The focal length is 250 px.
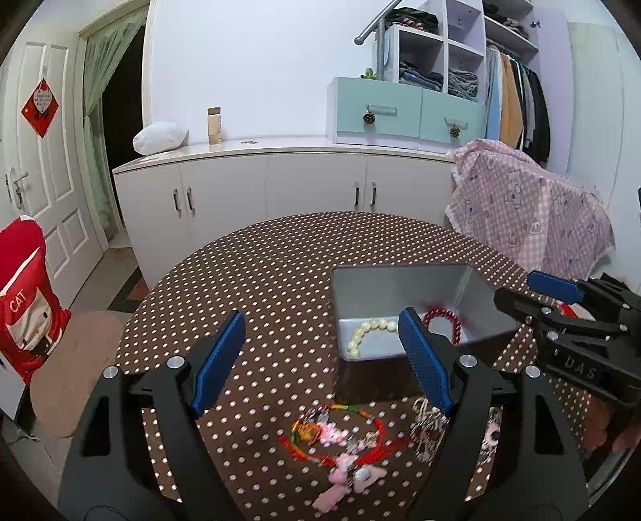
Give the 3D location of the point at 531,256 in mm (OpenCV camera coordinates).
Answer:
(664, 28, 579)

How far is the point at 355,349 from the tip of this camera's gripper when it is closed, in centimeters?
9.5

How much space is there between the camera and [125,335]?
0.193 metres

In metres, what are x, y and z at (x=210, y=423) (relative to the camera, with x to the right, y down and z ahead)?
(-0.084, 0.132, 0.138)

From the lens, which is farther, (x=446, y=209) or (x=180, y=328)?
(x=446, y=209)

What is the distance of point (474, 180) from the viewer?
34.86 inches

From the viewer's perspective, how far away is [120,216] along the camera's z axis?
1772 mm

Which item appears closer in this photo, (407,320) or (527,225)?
(407,320)

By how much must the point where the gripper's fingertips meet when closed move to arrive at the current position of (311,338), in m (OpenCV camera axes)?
(-0.009, 0.049, 0.091)

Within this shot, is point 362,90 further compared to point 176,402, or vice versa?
point 362,90

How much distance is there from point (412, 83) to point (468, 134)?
13.94 inches

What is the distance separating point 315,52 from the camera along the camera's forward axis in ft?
3.357

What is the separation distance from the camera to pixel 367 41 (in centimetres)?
98.7

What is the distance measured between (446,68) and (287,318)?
1199 millimetres

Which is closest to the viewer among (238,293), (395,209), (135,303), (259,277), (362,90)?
(238,293)

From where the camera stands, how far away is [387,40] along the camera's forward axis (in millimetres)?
773

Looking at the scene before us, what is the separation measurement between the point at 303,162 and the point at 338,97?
30.9 centimetres

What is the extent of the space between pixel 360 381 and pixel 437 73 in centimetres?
123.1

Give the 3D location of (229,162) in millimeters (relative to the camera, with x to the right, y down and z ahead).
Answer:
(-356, -327, 868)

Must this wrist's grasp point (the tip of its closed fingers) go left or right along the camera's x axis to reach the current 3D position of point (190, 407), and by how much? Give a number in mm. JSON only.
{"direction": "left", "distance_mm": 38}

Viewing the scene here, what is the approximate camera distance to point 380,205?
1001mm

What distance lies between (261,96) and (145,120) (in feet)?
2.524

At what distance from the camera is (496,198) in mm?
768

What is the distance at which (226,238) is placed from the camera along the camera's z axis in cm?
38.0

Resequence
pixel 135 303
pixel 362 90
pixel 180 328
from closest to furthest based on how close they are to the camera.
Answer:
pixel 180 328, pixel 362 90, pixel 135 303

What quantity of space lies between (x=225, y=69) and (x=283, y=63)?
0.329 meters

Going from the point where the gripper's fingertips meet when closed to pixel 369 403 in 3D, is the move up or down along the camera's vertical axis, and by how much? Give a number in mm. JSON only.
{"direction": "down", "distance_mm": 86}
